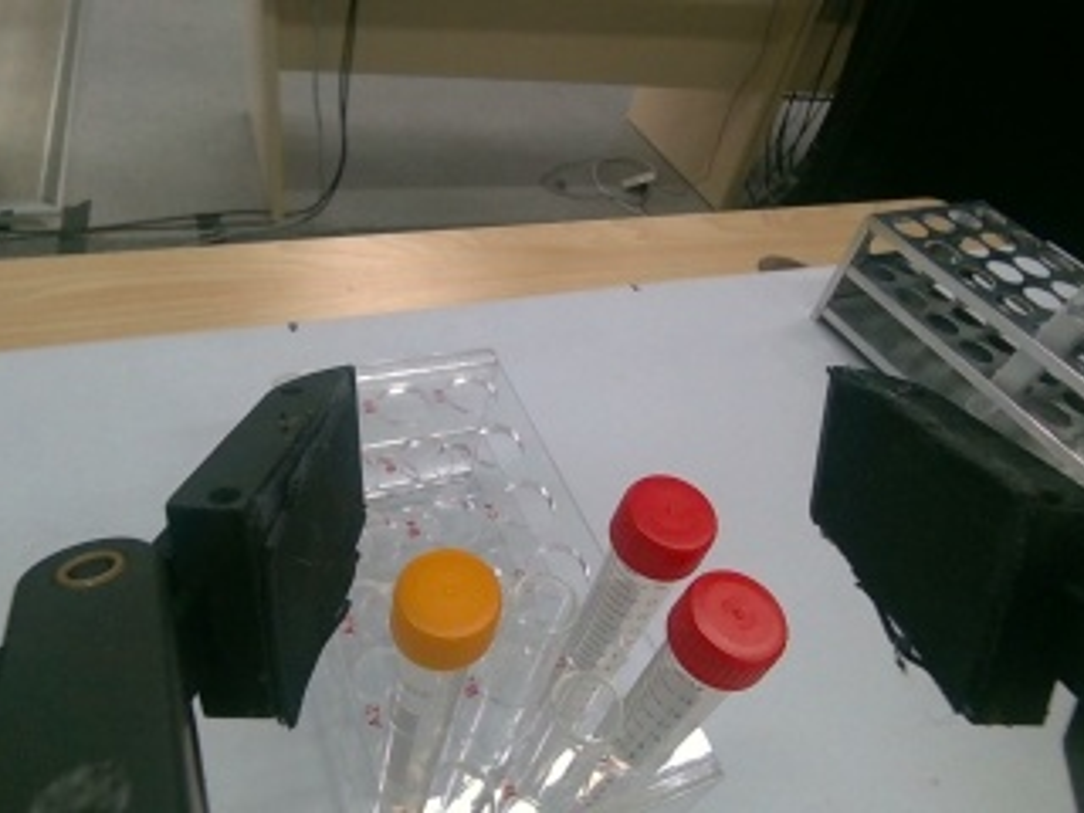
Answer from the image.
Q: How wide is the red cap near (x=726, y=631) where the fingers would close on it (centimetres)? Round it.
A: roughly 2cm
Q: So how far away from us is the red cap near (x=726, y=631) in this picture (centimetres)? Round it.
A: roughly 14cm
